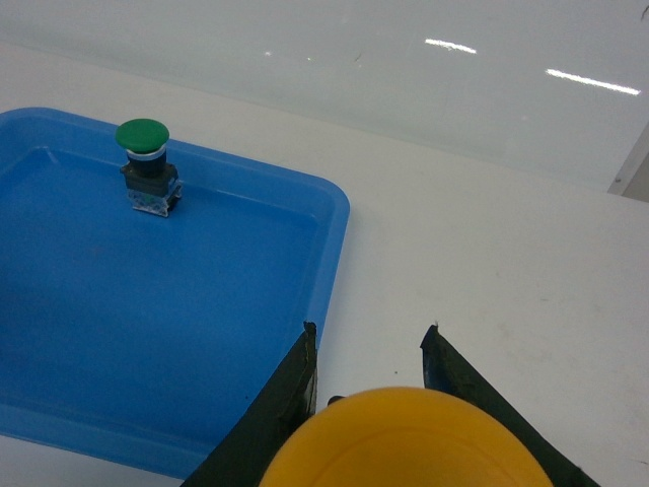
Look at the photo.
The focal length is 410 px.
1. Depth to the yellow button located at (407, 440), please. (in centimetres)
6.1 centimetres
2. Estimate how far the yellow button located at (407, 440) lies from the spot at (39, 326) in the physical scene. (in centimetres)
29.3 centimetres
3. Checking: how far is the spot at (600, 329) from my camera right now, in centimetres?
36.1 centimetres
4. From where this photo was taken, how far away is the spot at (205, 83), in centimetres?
51.9 centimetres
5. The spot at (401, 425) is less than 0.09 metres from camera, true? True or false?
true
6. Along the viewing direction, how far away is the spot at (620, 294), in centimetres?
39.5 centimetres
